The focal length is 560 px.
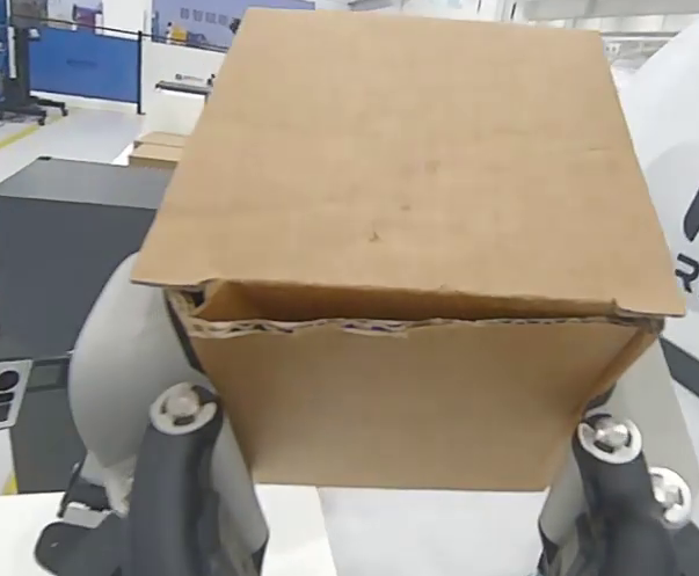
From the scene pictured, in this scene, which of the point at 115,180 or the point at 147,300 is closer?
the point at 147,300

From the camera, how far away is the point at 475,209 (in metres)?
0.088

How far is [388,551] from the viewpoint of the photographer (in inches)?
60.86

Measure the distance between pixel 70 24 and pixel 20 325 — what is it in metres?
6.754

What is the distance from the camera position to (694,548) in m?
0.082

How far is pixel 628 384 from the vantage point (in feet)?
0.319

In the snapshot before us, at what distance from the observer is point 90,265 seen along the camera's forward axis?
46.34 inches

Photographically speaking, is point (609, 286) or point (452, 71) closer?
point (609, 286)

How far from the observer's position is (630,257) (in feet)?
0.269

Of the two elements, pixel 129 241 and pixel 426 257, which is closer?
pixel 426 257

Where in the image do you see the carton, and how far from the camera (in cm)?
[407,219], 8.8 cm

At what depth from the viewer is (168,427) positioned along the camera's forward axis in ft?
0.292

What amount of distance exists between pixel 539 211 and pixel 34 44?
7.831 m

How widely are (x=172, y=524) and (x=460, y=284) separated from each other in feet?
0.174

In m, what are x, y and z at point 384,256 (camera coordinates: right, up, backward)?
(0.005, 0.005, -0.084)

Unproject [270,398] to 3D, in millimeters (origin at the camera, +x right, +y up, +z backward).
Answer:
(-14, -20, -102)

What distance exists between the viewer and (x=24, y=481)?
1.321 m

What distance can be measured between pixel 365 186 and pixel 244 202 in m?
0.020
